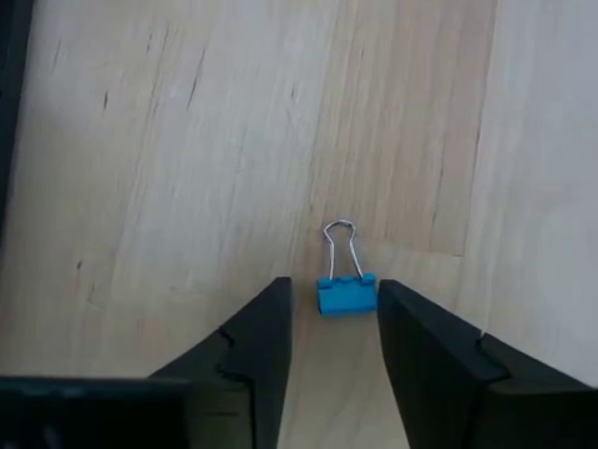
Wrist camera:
Checking: how far is pixel (x=329, y=319) from my camera right now? -> 10.8 centimetres
how far apart pixel (x=344, y=91) and pixel (x=421, y=156) -> 2.7 centimetres
So how far away from us is pixel (x=109, y=125) in this picture? -> 10.5 centimetres
What's the depth of pixel (x=4, y=131) in this frame? -> 10.2 centimetres
Taking depth into account, what's the distance between pixel (x=329, y=319) and pixel (x=109, y=125)? -> 7.8 centimetres
